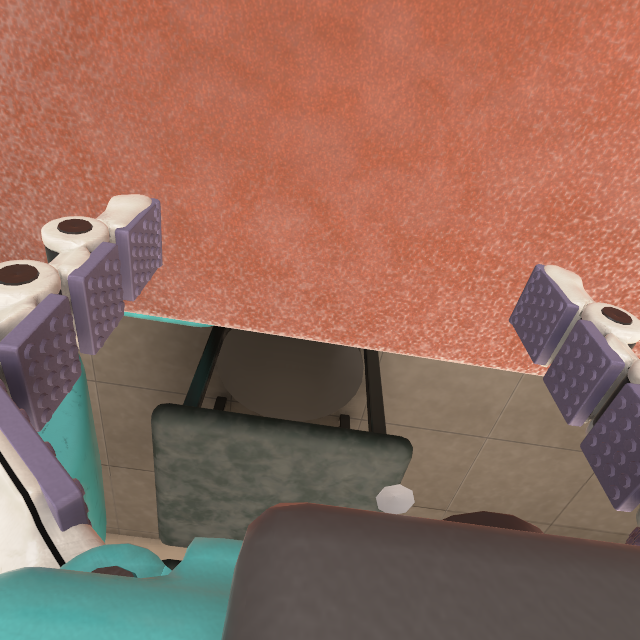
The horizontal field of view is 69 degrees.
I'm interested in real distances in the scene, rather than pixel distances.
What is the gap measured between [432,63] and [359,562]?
36.3cm

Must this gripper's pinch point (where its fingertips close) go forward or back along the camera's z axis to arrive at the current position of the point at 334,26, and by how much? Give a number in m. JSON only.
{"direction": "forward", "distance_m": 0.164}

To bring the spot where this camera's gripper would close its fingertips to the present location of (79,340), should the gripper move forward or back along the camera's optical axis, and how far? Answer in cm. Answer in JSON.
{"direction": "back", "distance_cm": 4.0}

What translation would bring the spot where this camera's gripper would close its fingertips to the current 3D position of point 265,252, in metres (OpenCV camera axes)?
(-0.057, -0.042, 0.264)

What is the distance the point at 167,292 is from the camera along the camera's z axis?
1.446 feet

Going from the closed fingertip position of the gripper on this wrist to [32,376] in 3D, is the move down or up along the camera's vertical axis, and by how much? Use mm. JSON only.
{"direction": "down", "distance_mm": 29}

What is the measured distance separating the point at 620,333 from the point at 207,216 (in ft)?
1.111

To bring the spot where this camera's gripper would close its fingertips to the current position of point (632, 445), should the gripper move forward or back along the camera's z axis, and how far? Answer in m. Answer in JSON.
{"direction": "back", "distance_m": 0.052}

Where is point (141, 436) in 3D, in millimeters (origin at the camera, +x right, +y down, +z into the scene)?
(-651, 425, 1691)

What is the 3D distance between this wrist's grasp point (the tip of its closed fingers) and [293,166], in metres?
0.244

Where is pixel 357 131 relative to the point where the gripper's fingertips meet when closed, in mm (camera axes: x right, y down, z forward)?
(20, -124, 202)

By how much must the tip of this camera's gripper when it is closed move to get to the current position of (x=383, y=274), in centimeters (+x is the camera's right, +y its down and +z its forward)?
(4.9, -2.3, 27.2)

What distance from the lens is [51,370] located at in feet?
0.303

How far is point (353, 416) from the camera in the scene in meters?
1.589

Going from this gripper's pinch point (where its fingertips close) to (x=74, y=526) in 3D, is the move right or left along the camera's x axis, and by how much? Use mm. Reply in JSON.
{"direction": "left", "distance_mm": 42}

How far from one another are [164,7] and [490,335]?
38.1 centimetres

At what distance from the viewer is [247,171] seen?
37.1 centimetres

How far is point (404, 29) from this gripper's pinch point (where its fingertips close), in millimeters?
246

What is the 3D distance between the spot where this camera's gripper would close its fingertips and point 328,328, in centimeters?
31.1

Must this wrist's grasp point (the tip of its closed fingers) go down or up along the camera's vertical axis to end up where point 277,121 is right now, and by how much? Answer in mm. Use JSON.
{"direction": "up", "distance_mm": 131}
